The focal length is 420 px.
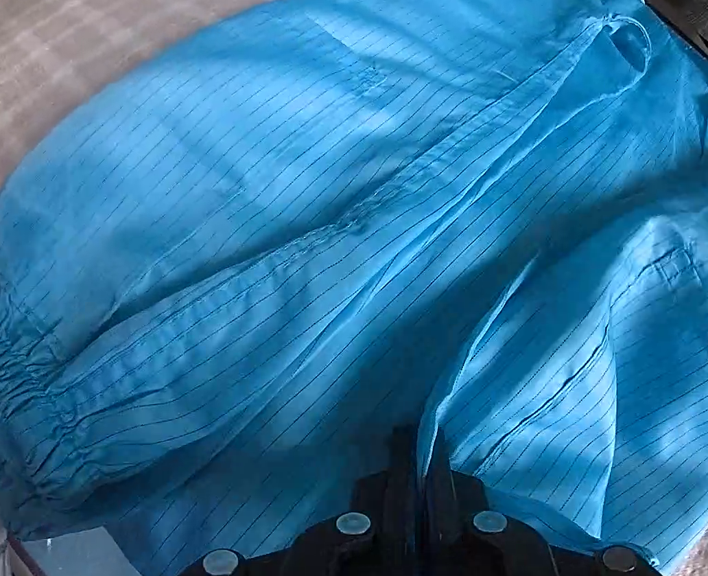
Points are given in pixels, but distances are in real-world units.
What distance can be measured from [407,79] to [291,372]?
14.2 cm

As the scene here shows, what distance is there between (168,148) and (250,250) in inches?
2.15

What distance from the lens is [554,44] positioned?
0.22 m

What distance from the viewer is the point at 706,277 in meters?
0.16

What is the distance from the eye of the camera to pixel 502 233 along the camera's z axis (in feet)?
0.54

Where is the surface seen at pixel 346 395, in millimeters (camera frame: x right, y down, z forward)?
(-3, 33, 127)

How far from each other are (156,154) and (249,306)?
0.07 meters

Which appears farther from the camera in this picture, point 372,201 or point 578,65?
point 578,65

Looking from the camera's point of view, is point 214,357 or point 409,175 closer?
point 214,357

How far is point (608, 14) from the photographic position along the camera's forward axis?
10.03 inches

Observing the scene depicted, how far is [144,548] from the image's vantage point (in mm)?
99

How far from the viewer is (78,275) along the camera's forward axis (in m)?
0.13

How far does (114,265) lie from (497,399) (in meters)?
0.13

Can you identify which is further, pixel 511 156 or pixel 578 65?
pixel 578 65

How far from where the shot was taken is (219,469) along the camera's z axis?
4.42 inches

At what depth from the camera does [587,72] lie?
0.747ft

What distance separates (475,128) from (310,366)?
0.13 m

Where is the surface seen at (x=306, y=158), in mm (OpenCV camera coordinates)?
(-19, -50, 157)

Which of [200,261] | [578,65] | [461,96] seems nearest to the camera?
[200,261]

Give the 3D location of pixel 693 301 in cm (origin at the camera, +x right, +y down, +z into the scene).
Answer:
(16.0, 0.2, 15.3)

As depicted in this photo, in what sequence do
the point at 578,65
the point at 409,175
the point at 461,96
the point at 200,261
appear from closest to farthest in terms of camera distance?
1. the point at 200,261
2. the point at 409,175
3. the point at 461,96
4. the point at 578,65

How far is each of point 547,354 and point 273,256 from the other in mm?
92

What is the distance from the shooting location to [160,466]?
0.11m
